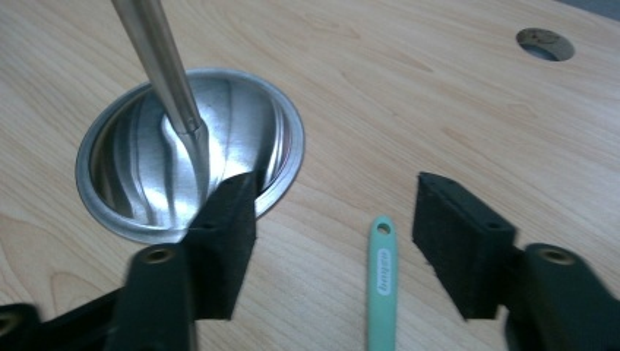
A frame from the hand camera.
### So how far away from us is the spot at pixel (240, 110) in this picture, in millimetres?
It's 229 millimetres away.

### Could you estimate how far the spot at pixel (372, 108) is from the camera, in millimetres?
Roughly 238 millimetres.

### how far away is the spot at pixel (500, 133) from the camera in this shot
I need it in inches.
Roughly 9.0 inches from the viewpoint.

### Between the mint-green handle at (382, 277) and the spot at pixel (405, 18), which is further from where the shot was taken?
The spot at pixel (405, 18).

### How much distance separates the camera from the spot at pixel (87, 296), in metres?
Depth: 0.159 metres.

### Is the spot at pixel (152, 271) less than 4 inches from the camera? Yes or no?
yes

